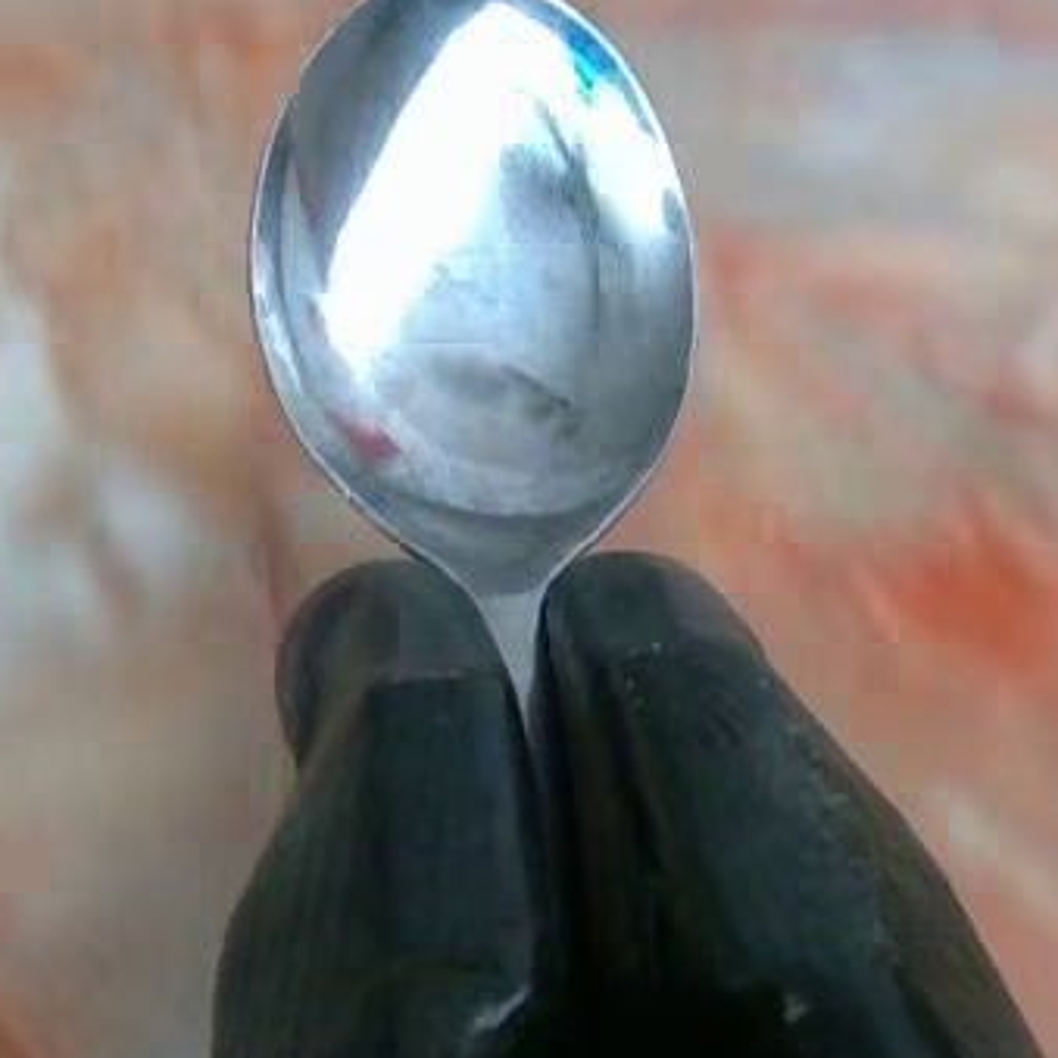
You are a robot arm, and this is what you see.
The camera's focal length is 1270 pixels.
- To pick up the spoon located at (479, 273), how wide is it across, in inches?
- 1.6 in wide.
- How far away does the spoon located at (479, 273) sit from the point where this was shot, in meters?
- Close to 0.107 m.
